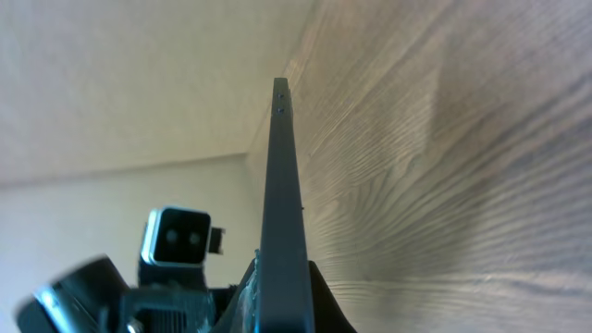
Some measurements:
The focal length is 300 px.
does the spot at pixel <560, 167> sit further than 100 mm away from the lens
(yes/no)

Yes

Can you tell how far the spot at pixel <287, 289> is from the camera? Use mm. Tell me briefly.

Estimated at 64 mm.

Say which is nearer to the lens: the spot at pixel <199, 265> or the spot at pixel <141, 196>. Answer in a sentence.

The spot at pixel <199, 265> is closer to the camera.

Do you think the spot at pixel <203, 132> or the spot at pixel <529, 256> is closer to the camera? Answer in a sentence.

It's the spot at pixel <529, 256>.

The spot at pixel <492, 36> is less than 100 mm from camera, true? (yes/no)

No

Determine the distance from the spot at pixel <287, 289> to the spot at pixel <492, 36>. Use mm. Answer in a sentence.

I get 241 mm.

